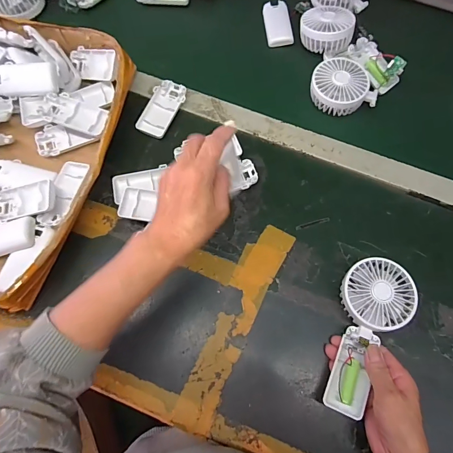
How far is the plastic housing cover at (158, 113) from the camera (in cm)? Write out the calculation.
Endpoints: (175, 83), (148, 135)
True span ≈ 9.2 cm
Span in pixels = √((175 - 148)² + (135 - 83)²) = 59 px
Focal length ≈ 340 px
Depth = focal length × true span / span in pixels = 340 × 9.2 / 59 = 53.0 cm
